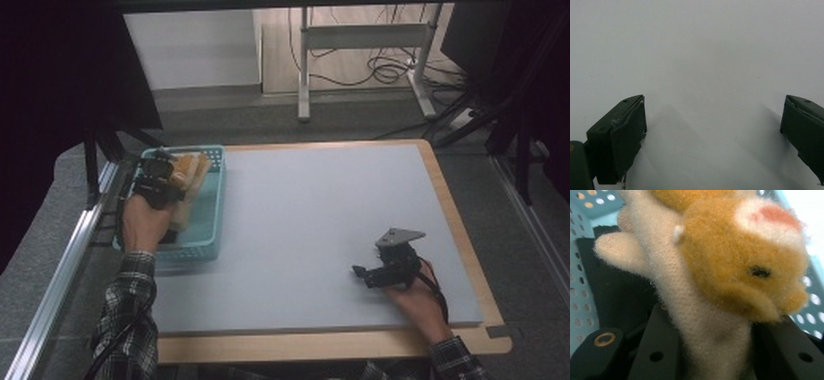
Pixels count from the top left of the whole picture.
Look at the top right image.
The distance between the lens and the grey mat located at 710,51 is 13.3 centimeters.
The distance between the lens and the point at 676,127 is 10.5 centimeters.
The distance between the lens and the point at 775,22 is 14.9 centimeters.
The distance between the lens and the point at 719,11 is 15.6 centimeters.
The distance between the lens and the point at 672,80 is 12.1 centimeters.
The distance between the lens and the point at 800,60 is 12.8 centimeters.
